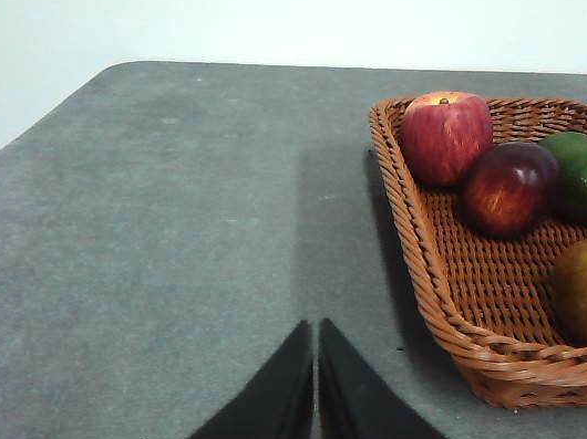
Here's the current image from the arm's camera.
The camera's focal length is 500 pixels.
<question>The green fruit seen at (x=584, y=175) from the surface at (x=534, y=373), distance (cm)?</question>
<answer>19.3 centimetres</answer>
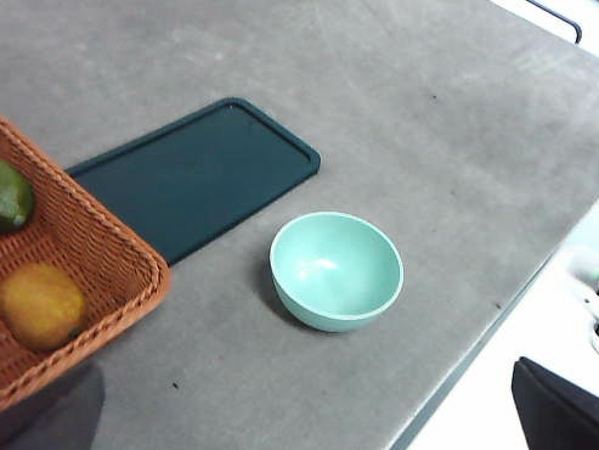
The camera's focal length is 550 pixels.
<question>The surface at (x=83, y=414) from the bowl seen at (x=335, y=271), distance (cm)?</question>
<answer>42.3 centimetres</answer>
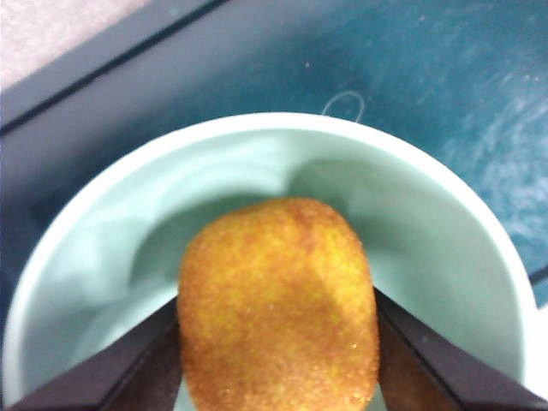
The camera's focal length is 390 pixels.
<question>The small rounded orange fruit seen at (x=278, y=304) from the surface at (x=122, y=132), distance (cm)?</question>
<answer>8.8 centimetres</answer>
